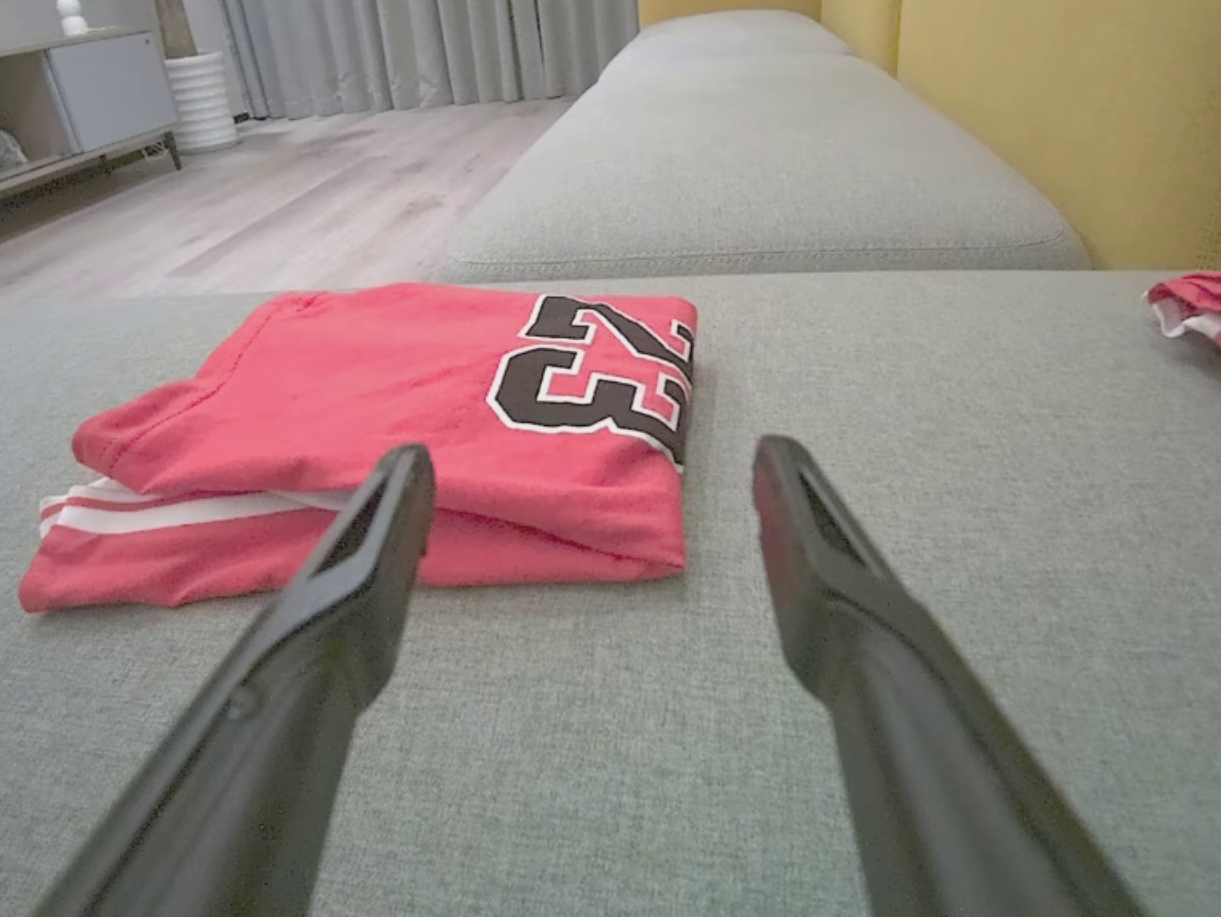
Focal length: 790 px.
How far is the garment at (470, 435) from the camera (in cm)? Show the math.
Real size ≈ 20.4 cm
Edges: (78, 456), (684, 424)
Size in the image = √((684 - 78)² + (456 - 424)²) = 607 px
Depth = focal length · real size / size in the image = 790 · 20.4 / 607 = 26.6 cm
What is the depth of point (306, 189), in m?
2.433
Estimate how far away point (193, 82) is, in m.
3.072
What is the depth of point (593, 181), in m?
0.747
